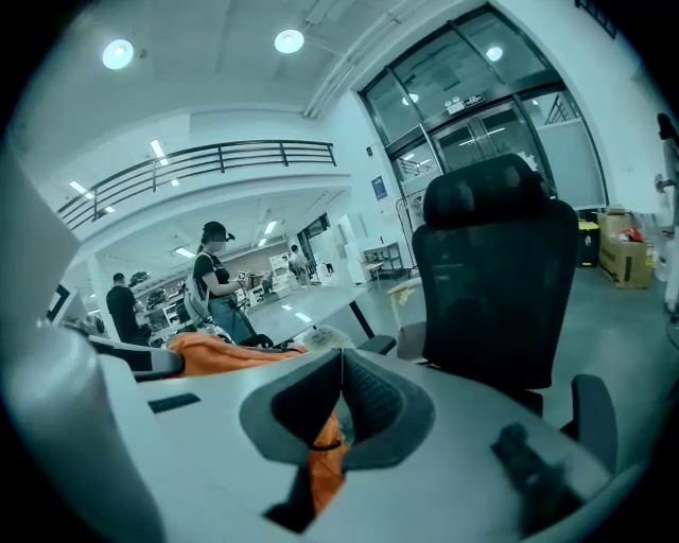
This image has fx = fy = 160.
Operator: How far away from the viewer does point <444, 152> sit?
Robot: Depth: 2.13 metres.
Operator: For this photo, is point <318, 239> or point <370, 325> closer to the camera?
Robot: Should be point <370, 325>.
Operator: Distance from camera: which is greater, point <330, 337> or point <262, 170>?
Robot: Farther: point <262, 170>
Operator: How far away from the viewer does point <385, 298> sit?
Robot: Point <385, 298> sits about 2.61 metres away.
